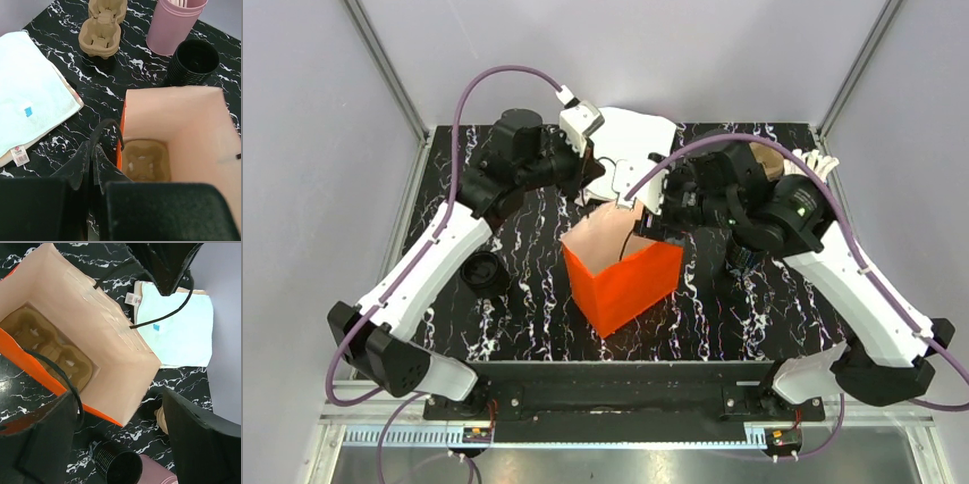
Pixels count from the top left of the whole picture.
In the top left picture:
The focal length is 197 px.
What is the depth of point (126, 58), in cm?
56.5
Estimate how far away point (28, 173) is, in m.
0.454
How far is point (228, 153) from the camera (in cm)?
21.7
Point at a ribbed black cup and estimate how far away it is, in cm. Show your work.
Position in the image: (191, 62)
Endpoints: (171, 59), (211, 72)
Apparent size = √((211 − 171)² + (72 − 59)²) = 42 px
Physical size ≈ 8.9 cm
Depth = focal length × physical size / apparent size = 197 × 8.9 / 42 = 41.7 cm
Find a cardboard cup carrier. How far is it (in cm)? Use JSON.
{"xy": [145, 160], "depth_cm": 40.8}
